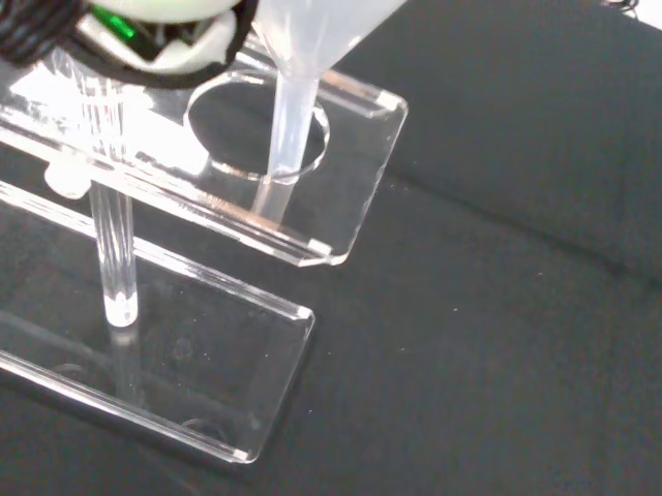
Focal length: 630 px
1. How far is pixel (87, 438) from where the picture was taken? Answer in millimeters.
317
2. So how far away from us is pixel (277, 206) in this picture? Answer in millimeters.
187
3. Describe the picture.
A clear plastic rack holding a transparent tube and a translucent funnel stands on a dark surface, with part of a gripper at the top left.
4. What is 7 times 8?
Seven times eight is 56.
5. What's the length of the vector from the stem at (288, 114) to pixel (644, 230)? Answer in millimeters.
394
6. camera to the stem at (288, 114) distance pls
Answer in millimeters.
188
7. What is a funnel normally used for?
It is used to guide liquid or powder into a narrow opening.
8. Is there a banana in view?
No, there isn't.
